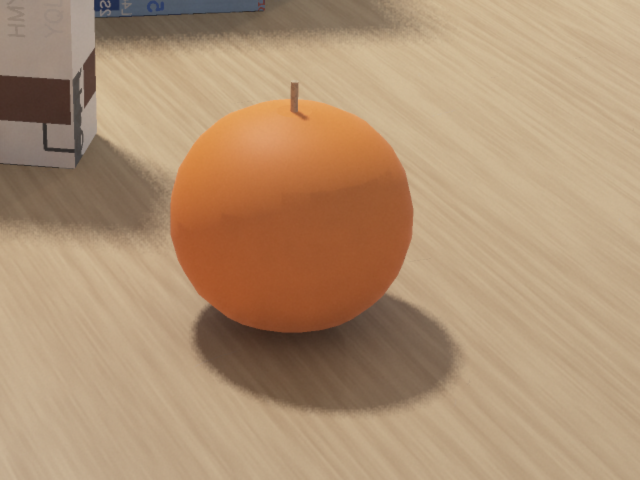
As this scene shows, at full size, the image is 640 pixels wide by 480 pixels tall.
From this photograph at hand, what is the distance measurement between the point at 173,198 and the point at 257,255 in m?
0.04

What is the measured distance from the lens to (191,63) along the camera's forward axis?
34.62 inches

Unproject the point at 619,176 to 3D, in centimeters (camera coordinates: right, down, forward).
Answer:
(12.0, -2.5, 77.3)

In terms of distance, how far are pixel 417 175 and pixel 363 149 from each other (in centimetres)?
15.5

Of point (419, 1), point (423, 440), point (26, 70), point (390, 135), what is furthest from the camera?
point (419, 1)

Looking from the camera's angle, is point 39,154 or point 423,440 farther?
point 39,154

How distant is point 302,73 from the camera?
871 mm

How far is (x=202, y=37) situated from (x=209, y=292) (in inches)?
12.29

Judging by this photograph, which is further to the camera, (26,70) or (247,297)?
(26,70)

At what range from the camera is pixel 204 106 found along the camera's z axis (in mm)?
831

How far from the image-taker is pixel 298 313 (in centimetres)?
61.5

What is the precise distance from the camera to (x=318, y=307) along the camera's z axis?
24.15 inches

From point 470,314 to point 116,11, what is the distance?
34.1 centimetres

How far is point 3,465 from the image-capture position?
563 millimetres

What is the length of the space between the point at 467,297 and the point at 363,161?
8.3 centimetres

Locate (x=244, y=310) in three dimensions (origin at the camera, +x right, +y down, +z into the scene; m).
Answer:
(-0.024, 0.023, 0.618)

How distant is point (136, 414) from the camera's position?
1.941ft

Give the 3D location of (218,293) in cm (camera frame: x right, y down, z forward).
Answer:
(-3.2, 1.7, 61.8)

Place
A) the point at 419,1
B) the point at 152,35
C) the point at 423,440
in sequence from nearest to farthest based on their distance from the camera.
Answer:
the point at 423,440, the point at 152,35, the point at 419,1

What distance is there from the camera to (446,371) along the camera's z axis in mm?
622

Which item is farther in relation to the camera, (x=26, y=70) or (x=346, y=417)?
(x=26, y=70)

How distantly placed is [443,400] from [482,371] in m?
0.02

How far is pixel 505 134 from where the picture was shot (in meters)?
0.81
